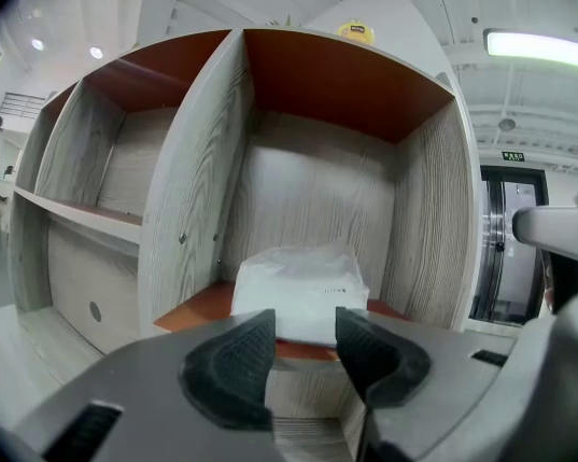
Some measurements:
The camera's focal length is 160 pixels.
depth order the wooden shelf @ (197, 173) vs pixel (223, 209) - farther: Pixel (223, 209)
distance from camera to pixel (156, 235): 3.6 inches
farther object (pixel (184, 161) | pixel (310, 141)): Pixel (310, 141)
pixel (228, 231) camera range: 8.7 inches
